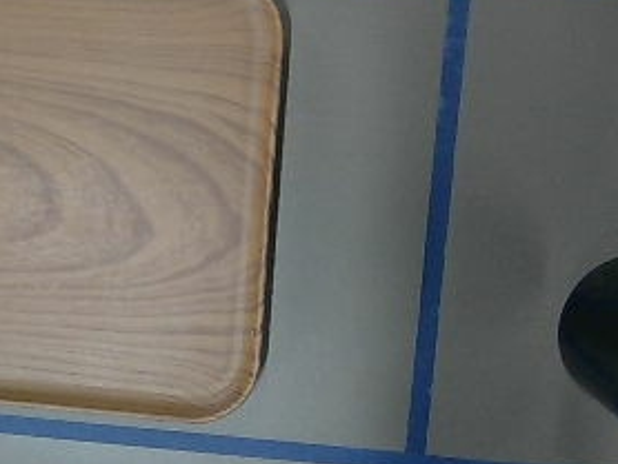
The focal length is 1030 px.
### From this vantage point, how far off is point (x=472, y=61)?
19.6 inches.

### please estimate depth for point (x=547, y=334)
20.4 inches.

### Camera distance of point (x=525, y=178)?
20.0 inches.

